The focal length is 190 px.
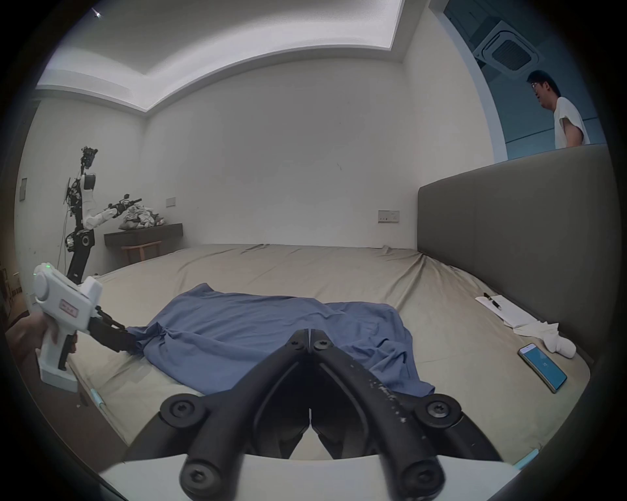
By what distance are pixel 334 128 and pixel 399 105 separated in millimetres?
635

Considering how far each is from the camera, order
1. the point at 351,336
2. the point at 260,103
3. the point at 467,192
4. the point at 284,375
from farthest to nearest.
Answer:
the point at 260,103
the point at 467,192
the point at 351,336
the point at 284,375

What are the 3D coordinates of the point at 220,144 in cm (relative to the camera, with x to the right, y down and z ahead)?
(-87.1, -100.0, 141.6)

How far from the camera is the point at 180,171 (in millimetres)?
1519

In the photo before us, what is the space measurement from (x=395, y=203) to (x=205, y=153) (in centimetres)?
179.7

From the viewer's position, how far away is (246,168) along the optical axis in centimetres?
143.7

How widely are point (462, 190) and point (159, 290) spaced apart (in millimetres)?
1418

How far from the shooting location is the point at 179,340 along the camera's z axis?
31.1 centimetres

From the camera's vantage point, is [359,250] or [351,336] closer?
[351,336]

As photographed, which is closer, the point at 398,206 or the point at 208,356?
the point at 208,356

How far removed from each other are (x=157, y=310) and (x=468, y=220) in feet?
4.183

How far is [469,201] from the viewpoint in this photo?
634 mm

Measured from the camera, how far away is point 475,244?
61.5 cm

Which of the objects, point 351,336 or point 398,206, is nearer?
point 351,336

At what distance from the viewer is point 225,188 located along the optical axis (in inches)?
58.89

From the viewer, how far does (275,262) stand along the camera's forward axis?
100.6cm

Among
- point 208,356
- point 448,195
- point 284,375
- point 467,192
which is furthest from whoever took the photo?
point 448,195

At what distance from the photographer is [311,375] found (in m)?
0.081

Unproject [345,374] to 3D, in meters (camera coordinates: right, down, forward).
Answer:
(0.013, 0.050, 0.064)

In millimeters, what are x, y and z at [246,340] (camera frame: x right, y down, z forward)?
(-145, 192, 352)

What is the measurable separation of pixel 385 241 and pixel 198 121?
219.8 centimetres

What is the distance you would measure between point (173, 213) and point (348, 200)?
1.817 metres

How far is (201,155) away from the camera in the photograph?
4.783 feet
